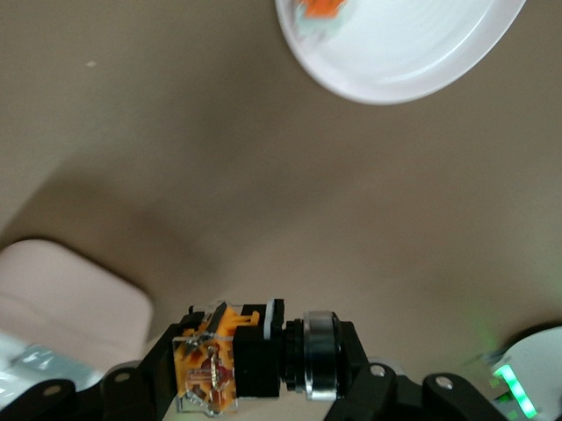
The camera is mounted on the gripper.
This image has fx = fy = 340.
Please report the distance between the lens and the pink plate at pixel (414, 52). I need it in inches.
11.1 in
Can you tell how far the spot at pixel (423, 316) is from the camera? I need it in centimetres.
51.9 cm
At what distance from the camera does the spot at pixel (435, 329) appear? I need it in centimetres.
54.1 cm
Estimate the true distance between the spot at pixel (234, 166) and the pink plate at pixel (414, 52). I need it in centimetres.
19.4 cm
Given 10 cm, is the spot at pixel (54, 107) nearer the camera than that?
Nope
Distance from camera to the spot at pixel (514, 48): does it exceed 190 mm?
Yep
